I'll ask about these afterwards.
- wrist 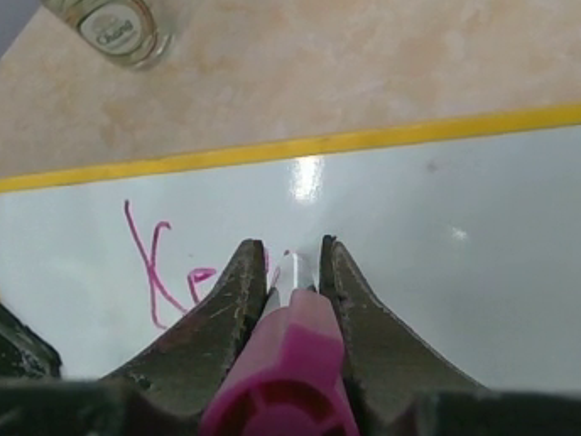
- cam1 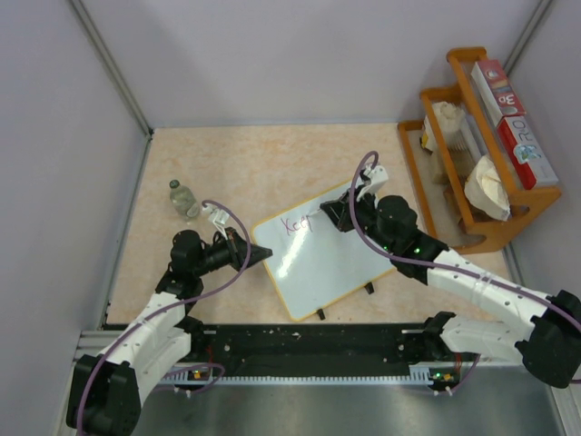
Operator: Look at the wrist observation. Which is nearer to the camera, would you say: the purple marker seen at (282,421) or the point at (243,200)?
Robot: Pretty sure it's the purple marker seen at (282,421).
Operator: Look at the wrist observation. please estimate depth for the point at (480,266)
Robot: Close to 7.3 inches.
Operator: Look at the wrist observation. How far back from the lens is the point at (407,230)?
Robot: Depth: 7.6 inches.
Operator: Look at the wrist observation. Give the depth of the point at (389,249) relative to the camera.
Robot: 7.8 inches or so.
